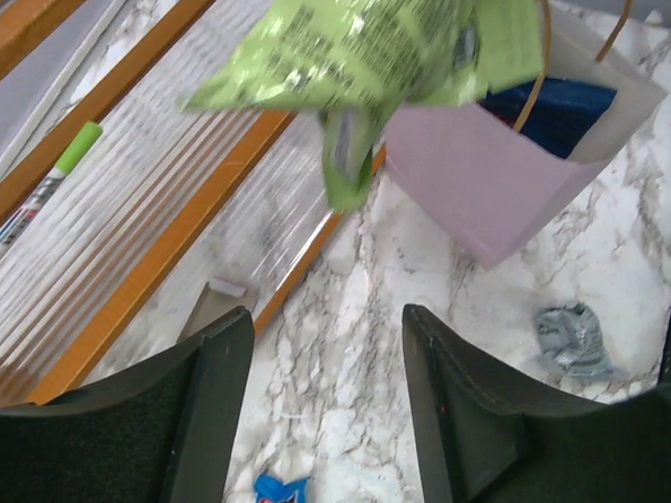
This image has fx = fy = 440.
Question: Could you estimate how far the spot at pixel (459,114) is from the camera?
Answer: Approx. 28.8 cm.

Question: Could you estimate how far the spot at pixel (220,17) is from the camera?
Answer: Approx. 57.2 cm.

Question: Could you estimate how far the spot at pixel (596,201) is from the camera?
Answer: Approx. 45.2 cm.

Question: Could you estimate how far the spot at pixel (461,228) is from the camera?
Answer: Approx. 42.5 cm.

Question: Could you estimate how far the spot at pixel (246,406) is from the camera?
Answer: Approx. 41.0 cm.

